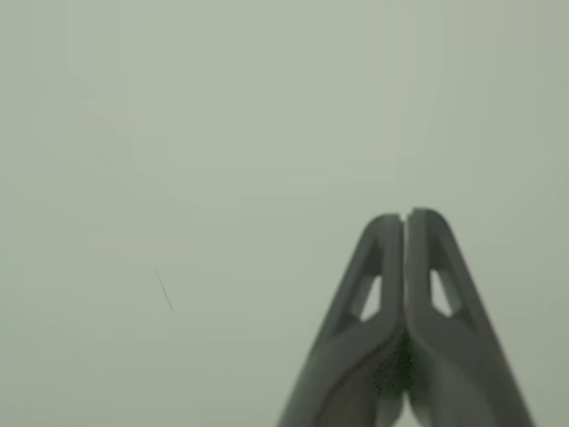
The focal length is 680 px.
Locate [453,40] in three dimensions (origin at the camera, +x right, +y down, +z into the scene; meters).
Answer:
(0.179, -0.184, 0.718)

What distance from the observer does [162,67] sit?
78.5 cm

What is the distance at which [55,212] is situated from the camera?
2.961 ft

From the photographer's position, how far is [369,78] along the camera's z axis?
75.7cm

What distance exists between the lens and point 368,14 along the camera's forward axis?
719 mm

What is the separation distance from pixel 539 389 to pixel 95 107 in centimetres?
71.5

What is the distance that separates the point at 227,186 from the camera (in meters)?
0.853

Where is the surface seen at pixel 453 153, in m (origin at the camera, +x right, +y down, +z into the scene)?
(0.198, -0.071, 0.787)

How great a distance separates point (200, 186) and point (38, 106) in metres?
0.199

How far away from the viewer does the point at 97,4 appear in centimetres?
75.8

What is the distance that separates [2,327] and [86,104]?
0.390m

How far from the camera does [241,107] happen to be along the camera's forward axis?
2.617ft

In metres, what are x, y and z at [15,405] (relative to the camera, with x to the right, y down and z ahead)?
(-0.416, 0.301, 1.101)

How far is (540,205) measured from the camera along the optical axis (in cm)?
80.4

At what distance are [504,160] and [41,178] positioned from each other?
0.559 metres

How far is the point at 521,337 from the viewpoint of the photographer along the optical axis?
90.9 cm

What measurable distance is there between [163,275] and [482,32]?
51.0 centimetres
